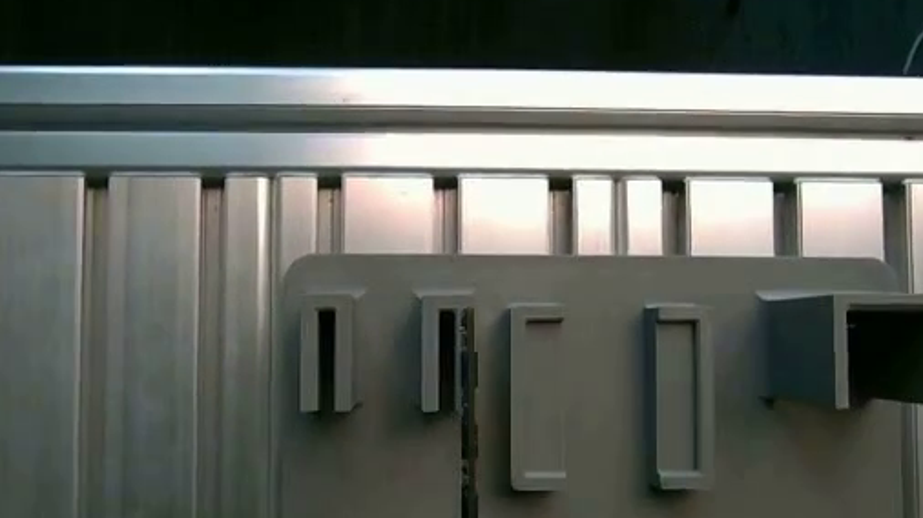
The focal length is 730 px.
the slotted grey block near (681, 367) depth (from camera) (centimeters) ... 23
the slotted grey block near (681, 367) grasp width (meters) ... 0.02
